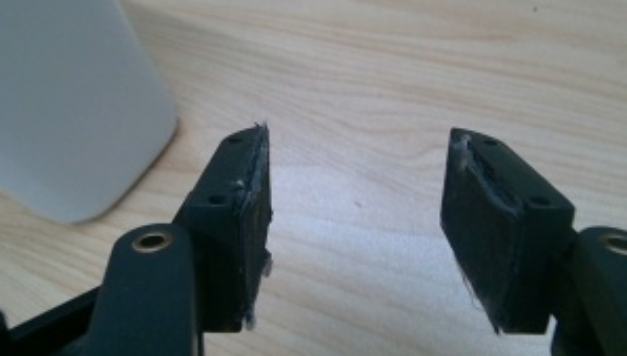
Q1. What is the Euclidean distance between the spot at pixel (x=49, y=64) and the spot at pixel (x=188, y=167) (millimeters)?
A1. 70

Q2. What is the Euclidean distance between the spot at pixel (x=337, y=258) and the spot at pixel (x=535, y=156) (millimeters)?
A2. 84

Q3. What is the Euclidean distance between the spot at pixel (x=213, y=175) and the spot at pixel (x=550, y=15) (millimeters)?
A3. 194

